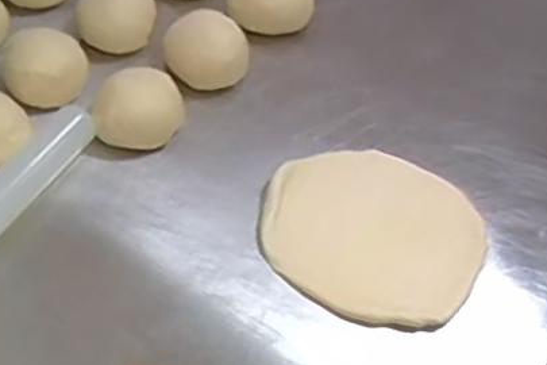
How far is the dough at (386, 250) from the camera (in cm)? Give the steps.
Opposite edges: (257, 240), (488, 240)
Physical size ≈ 15.5 cm
Size in the image = 488 - 257 = 231 px
Focal length ≈ 750 px
Depth = focal length · physical size / size in the image = 750 · 15.5 / 231 = 50.3 cm
